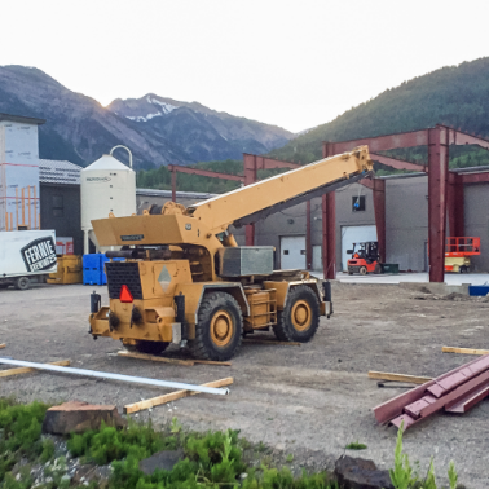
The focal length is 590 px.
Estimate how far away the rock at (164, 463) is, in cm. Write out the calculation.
Opposite edges: (138, 466), (184, 456)
Real size ≈ 40.6 cm
Size in the image = √((184 - 138)² + (466 - 456)²) = 47 px
Depth = focal length × real size / size in the image = 590 × 40.6 / 47 = 509.7 cm
